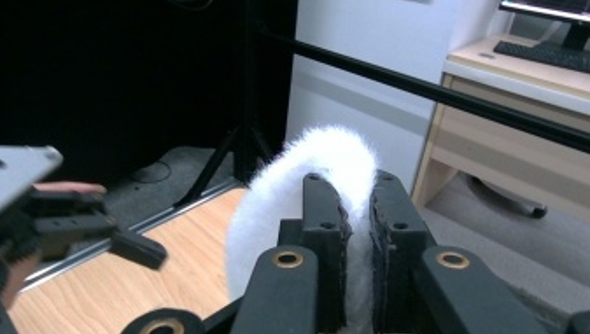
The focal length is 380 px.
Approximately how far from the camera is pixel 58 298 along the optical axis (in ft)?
1.764

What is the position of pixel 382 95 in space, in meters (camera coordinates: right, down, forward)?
(0.349, -0.285, 1.500)

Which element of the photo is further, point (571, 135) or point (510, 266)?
point (510, 266)

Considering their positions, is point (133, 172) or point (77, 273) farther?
point (133, 172)

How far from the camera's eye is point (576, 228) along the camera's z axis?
1633 millimetres

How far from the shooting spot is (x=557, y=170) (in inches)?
46.72

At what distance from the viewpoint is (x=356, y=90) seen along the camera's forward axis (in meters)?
1.573

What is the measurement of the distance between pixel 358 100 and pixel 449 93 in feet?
1.986

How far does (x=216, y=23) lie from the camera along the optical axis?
1.688 meters

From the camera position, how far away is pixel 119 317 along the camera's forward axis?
1.693 ft

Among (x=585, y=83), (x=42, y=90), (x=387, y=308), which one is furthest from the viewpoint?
(x=42, y=90)

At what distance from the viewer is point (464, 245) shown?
4.963 feet

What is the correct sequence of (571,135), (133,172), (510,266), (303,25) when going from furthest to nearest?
(133,172) > (303,25) > (510,266) > (571,135)

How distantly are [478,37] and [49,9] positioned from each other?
1481mm

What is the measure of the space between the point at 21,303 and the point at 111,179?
1.227 m

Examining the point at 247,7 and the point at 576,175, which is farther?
the point at 247,7

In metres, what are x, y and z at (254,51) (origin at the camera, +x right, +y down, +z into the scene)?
(-0.149, -0.436, 1.457)

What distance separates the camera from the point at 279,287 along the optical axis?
6.2cm

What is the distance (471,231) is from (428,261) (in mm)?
1706

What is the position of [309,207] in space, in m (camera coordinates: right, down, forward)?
(0.003, 0.009, 0.089)

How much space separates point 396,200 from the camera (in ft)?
0.297

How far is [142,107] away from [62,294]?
1211 millimetres

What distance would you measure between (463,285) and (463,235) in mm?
1678
